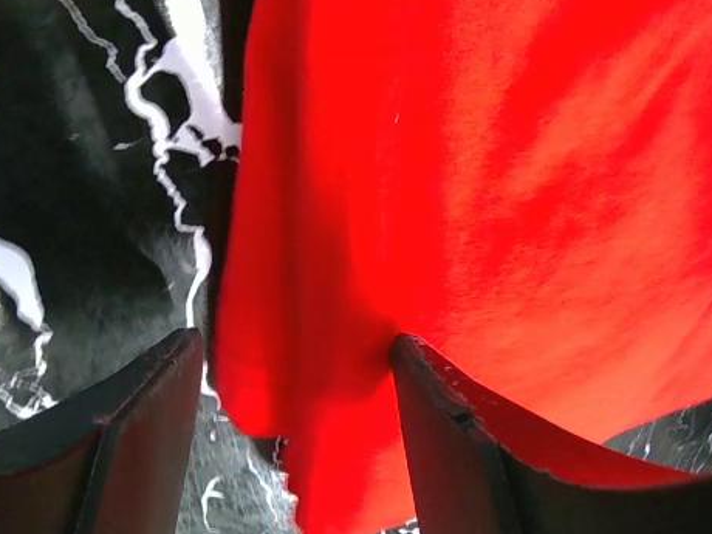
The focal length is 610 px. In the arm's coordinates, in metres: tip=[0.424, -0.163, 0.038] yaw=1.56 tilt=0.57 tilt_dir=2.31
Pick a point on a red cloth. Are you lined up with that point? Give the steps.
Red cloth: pixel (520, 113)
Spot straight below the gripper: (288, 334)
Offset right in the picture ~ 0.062 m
Offset up in the picture ~ 0.051 m
Picture right, in the arm's axes = (cos(yaw), sin(yaw)) = (cos(1.56), sin(1.56)) = (0.011, 1.000)
Picture up, in the arm's axes = (-sin(yaw), cos(yaw)) = (-1.000, 0.011)
Move = offset right * picture right + offset up * picture up = 0.062 * (0.011, 1.000) + 0.051 * (-1.000, 0.011) = (-0.050, 0.063) m
New position = tip + move = (0.424, -0.163) + (-0.050, 0.063) = (0.374, -0.100) m
Distance to move = sqrt((-0.050)**2 + 0.063**2) = 0.080 m
Lined up (within 0.02 m)? 0.080 >= 0.02, so no
